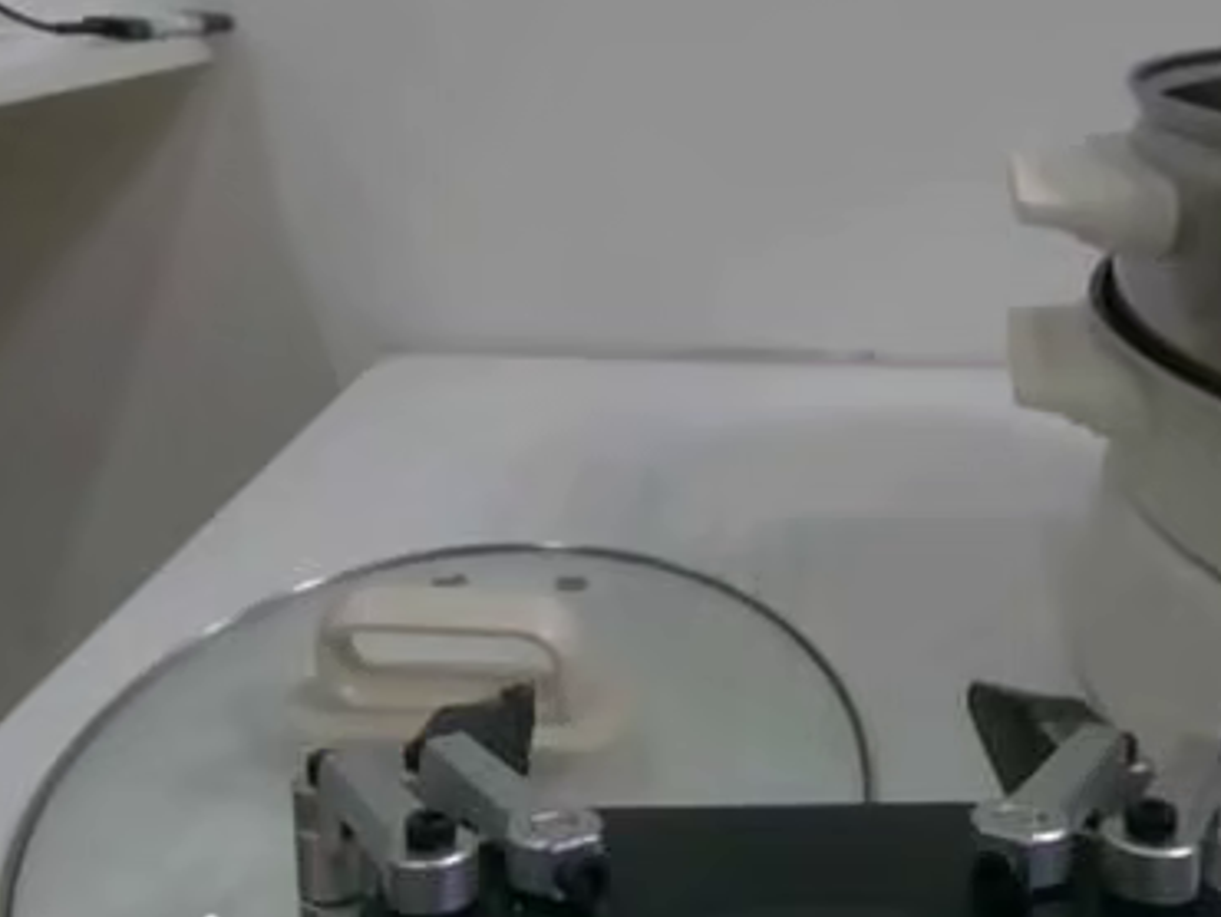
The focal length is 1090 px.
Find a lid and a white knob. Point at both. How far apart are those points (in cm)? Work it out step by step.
Lid: pixel (150, 862), depth: about 35.1 cm
White knob: pixel (1090, 192), depth: about 32.6 cm
Offset across the image: about 36.3 cm
Depth offset = 35.1 - 32.6 = 2.5 cm
Distance = sqrt(offset across the image^2 + depth offset^2) = sqrt(36.3^2 + 2.5^2) = 36.4 cm
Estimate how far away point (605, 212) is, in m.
0.72
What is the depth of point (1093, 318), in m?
0.37
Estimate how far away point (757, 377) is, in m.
0.71
